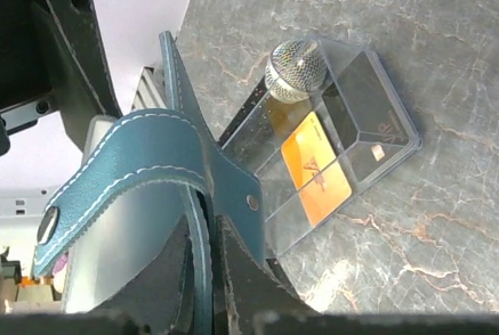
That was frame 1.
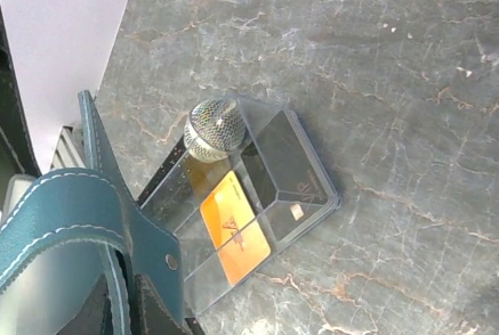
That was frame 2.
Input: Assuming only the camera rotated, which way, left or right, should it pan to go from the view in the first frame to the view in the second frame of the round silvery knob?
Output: right
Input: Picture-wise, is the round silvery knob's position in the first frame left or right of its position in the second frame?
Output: right
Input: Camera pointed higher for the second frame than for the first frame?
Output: yes
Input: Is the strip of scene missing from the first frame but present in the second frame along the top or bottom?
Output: top
